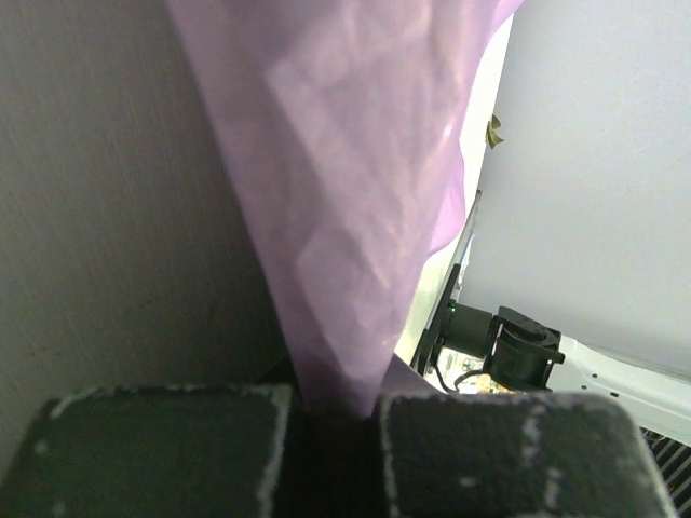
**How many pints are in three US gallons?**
24 pints

**How far is the spot at x=346, y=194 from where the picture was taken? Roughly is fine.**
6 centimeters

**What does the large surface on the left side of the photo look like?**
Plain, dark grey-brown

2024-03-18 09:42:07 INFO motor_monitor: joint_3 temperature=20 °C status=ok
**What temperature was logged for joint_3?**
The logged temperature for joint_3 was 20 °C.

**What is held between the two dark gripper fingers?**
A thin purple sheet

**How far does the point at x=636, y=125 sit from the point at x=387, y=262? Roughly is fine.**
73 centimeters

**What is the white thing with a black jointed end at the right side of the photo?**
A robot arm

**Distance of the point at x=387, y=262 from the lens? Roughly is fine.**
7 centimeters

**How far away does the point at x=367, y=394 sit from the point where this was shot? Roughly is fine.**
8 centimeters

